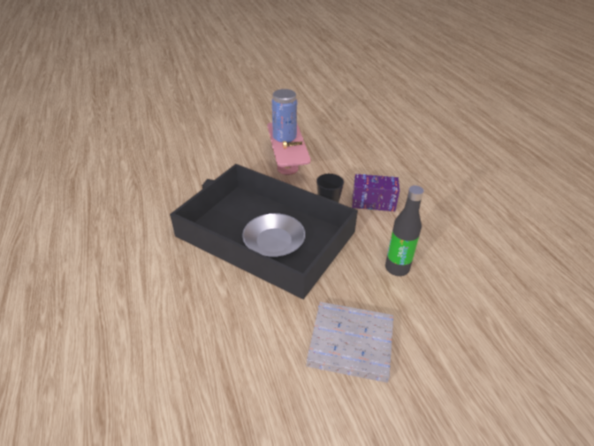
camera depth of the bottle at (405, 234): 92.5 centimetres.
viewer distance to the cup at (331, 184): 117.6 centimetres.
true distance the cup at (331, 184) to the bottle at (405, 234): 31.5 centimetres.
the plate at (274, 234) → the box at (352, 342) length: 36.3 centimetres.
